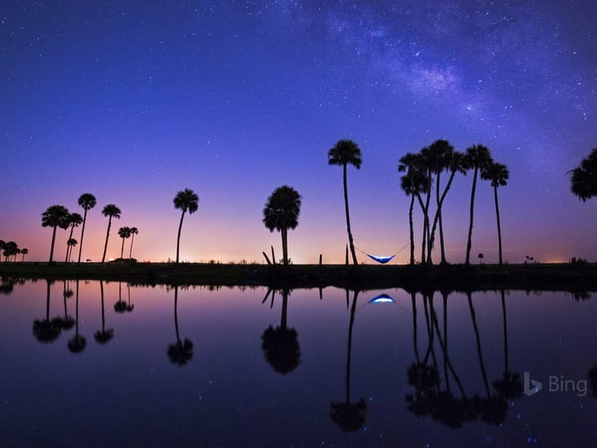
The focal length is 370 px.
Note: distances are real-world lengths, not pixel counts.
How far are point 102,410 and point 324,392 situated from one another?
448 cm

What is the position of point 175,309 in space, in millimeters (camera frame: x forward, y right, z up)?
(22590, -7335, -5188)

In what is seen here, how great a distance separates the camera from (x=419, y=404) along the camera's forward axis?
739cm

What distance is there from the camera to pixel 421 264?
146 feet

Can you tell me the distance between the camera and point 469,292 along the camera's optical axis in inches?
1185

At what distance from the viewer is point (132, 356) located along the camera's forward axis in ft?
38.7

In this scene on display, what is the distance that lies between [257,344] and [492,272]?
3497 cm

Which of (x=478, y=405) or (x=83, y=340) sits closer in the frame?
(x=478, y=405)

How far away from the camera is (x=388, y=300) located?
25837 millimetres

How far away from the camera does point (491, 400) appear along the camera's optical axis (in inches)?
293

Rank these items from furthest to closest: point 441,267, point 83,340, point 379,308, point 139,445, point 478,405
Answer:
point 441,267, point 379,308, point 83,340, point 478,405, point 139,445

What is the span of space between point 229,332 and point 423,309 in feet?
36.8

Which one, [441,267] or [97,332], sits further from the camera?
[441,267]

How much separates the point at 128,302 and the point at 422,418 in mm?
24339

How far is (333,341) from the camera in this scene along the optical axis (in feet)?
44.7

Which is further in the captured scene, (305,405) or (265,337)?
(265,337)

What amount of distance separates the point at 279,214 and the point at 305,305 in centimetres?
3802

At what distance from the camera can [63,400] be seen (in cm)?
804

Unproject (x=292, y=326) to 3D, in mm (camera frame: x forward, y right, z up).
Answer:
(16821, -226, -4681)

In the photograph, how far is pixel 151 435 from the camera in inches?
247

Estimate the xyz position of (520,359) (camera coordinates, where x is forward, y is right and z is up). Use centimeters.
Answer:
(1036, 650, -397)

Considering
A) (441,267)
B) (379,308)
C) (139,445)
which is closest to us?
(139,445)

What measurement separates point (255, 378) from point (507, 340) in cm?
929
